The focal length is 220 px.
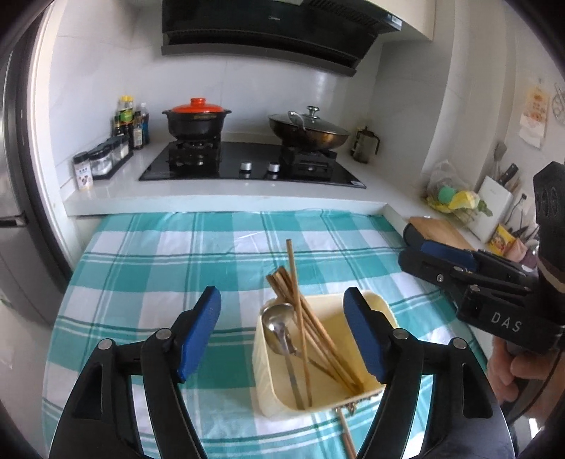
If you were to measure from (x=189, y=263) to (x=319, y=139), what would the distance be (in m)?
0.552

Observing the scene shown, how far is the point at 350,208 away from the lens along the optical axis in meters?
0.640

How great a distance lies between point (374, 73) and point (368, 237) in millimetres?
956

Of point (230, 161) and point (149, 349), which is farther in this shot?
point (230, 161)

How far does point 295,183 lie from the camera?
64.8 centimetres

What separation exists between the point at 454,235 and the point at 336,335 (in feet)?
1.842

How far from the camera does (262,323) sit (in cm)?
20.5

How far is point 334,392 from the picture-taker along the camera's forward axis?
23.2cm

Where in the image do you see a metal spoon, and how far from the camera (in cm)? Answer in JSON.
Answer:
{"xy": [280, 328], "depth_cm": 21.5}

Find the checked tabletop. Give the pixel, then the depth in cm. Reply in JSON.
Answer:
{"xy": [147, 267], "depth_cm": 36.9}

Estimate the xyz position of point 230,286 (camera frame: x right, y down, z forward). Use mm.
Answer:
(-91, 95, 377)

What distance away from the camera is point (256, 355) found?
0.221 meters

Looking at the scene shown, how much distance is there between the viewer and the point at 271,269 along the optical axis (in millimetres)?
426

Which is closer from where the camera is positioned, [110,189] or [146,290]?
[146,290]

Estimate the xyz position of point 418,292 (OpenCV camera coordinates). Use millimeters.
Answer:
(325, 138, 427)

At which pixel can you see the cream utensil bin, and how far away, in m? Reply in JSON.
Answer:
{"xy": [268, 388], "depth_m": 0.162}

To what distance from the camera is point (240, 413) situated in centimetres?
20.7

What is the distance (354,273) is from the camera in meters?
0.452

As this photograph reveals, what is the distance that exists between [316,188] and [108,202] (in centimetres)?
60.4

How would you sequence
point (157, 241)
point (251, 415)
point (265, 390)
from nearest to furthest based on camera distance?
point (265, 390), point (251, 415), point (157, 241)
